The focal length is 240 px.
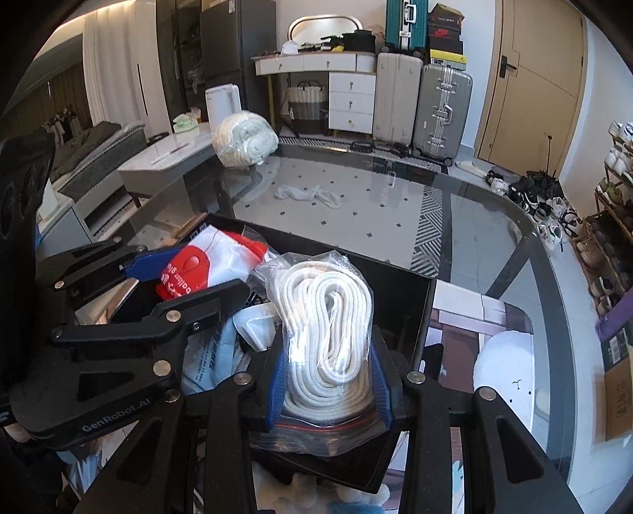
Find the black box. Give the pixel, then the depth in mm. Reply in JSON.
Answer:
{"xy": [419, 312], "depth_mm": 130}

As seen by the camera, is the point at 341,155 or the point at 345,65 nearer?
the point at 341,155

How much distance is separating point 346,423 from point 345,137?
1992mm

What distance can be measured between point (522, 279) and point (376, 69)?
5.621ft

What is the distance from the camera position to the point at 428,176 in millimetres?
404

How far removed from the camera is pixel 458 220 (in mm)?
315

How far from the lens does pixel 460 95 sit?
42.35 inches

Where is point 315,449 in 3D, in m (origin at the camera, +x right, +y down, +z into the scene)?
(-0.006, 0.085, 0.096)

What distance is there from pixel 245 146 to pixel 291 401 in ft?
1.40

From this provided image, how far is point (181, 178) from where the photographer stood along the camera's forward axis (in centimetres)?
40.2

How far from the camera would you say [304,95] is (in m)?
1.54

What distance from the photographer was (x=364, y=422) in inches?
3.61

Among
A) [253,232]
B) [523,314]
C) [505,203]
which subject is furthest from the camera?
[505,203]

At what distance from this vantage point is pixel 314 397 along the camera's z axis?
3.81 inches

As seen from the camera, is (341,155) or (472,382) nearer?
(472,382)

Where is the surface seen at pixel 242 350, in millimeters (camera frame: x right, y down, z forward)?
(-53, 47, 138)

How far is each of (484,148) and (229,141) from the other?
2.21m

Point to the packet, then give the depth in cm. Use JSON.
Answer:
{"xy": [206, 261], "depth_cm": 12.7}

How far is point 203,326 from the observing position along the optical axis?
0.10 m
